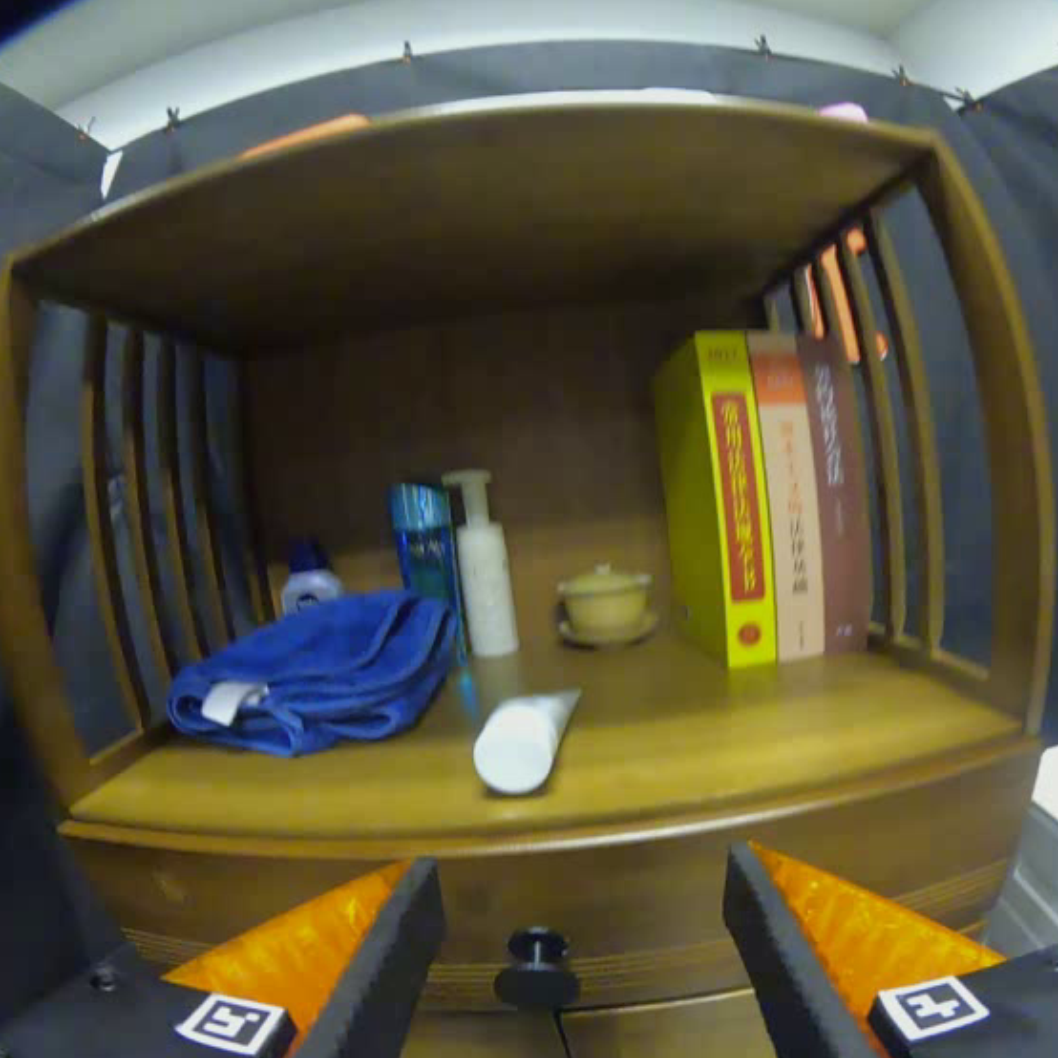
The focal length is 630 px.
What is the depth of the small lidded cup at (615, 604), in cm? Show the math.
True span ≈ 8.6 cm
Edge pixels: (557, 616), (652, 597)
Span in the image = √((652 - 557)² + (616 - 597)²) = 97 px
Depth = focal length · true span / span in the image = 630 · 8.6 / 97 = 55.9 cm
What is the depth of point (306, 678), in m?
0.368
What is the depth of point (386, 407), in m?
0.574
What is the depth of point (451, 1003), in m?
0.266
